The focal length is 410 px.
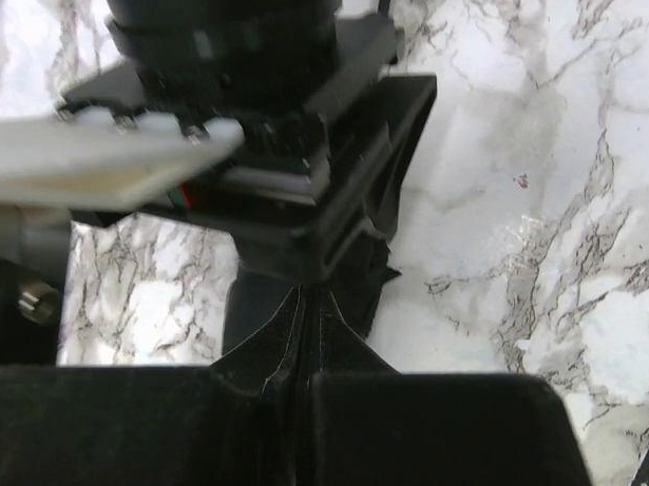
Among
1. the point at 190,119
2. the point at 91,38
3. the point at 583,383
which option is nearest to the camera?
the point at 190,119

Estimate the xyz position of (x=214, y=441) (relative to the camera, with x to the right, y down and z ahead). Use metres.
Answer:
(-0.009, 0.016, 0.032)

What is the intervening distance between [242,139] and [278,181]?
0.01 m

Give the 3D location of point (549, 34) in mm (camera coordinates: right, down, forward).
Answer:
(118, -110, 214)

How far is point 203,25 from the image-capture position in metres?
0.09

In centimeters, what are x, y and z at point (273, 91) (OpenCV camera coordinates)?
(-1.2, -3.5, 9.4)

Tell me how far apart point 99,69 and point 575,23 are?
0.27 m

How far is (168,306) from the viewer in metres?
0.23

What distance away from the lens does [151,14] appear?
0.295 feet

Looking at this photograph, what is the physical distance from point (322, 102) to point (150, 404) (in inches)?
2.97

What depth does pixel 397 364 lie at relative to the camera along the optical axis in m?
0.21

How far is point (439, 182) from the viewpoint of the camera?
217 mm

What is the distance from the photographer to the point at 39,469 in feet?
0.10

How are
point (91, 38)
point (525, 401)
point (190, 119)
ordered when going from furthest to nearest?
point (91, 38)
point (190, 119)
point (525, 401)

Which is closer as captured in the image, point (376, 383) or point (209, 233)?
point (376, 383)

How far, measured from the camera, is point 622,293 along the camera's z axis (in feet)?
0.66

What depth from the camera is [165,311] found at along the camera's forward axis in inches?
9.18

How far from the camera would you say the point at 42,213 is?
6.4 centimetres

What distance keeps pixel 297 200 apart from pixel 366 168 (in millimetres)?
23

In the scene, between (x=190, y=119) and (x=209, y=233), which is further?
(x=209, y=233)

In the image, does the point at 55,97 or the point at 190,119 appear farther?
the point at 55,97

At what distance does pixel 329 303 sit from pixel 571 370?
0.497 ft

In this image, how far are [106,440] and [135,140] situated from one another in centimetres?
5.8
